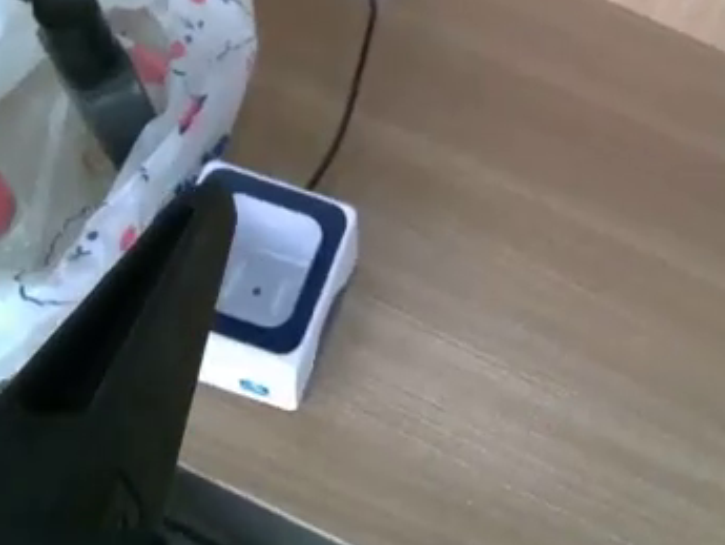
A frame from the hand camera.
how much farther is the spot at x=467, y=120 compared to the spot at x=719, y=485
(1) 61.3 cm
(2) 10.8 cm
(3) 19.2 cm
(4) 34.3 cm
2

